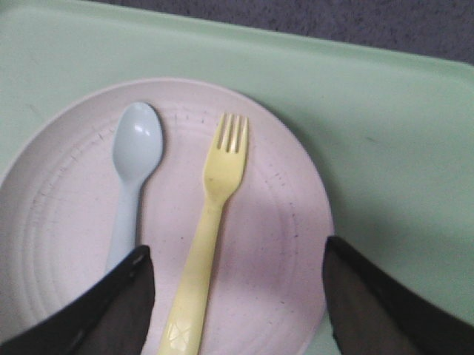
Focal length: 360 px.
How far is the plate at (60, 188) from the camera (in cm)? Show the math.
True size ≈ 15.1 cm
Edge pixels: (165, 321), (167, 78)
Size in the image = √((167 − 165)² + (321 − 78)²) = 243 px
Depth = focal length × true size ÷ size in the image = 360 × 15.1 ÷ 243 = 22.4 cm
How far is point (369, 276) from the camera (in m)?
0.09
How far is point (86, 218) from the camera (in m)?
0.24
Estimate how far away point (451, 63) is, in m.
0.25
